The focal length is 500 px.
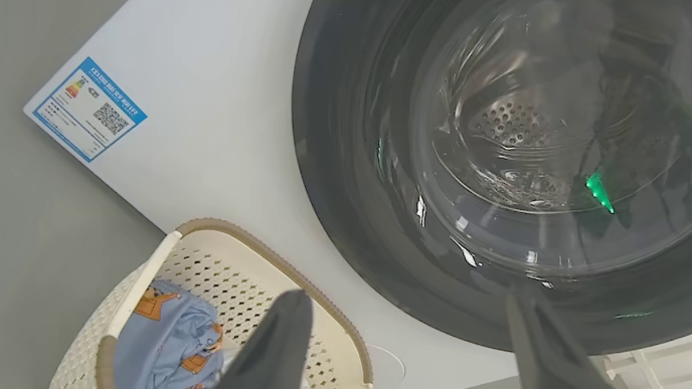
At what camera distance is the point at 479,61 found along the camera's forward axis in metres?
0.421

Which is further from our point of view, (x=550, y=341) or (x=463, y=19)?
(x=463, y=19)

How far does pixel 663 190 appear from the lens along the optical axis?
1.438 ft

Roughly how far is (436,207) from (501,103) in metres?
0.121

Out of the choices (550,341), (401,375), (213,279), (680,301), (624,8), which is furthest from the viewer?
(401,375)

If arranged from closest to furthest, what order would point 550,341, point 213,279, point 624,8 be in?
point 550,341
point 624,8
point 213,279

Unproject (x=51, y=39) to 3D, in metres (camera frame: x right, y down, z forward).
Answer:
(-0.325, -0.172, 0.603)

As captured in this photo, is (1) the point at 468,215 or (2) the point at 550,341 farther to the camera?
(1) the point at 468,215

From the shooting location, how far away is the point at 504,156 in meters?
0.484

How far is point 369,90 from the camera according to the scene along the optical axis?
1.299 feet

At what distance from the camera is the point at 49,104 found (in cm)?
50.5

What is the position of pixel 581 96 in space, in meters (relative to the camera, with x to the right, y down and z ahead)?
(0.214, -0.089, 0.431)

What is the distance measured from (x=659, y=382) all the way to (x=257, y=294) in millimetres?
1659

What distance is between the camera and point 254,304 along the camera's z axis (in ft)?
1.889

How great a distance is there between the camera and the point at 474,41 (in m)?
0.400

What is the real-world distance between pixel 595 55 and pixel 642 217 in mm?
172

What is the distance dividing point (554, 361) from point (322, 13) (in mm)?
332

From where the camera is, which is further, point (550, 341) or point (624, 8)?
point (624, 8)

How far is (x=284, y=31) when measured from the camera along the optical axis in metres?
0.406

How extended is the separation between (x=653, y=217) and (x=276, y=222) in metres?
0.383

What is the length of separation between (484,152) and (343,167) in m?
0.147

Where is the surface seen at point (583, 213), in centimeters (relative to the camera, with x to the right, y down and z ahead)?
(24.7, 2.0, 48.8)

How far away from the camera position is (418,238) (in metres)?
0.477
